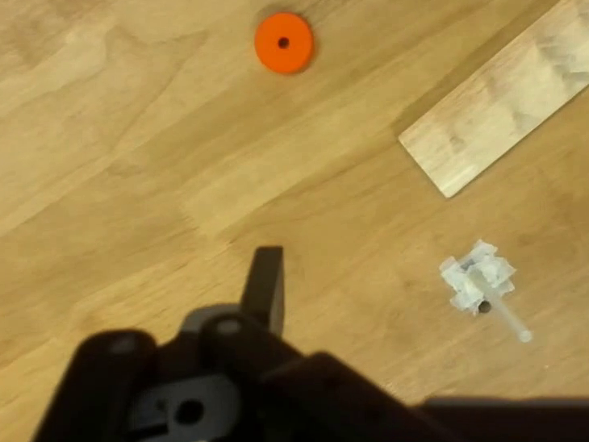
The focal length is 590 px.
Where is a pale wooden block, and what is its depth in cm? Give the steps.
Pixel: (525, 80)
Endpoints: (531, 24), (583, 89)
Size in the image = √((583 − 531)² + (89 − 24)²) = 83 px
Actual size ≈ 5.4 cm
Depth = focal length × actual size ÷ size in the image = 590 × 5.4 ÷ 83 = 38.4 cm
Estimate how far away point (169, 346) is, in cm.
11.7
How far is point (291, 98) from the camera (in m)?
0.386
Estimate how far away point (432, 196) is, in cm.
40.0
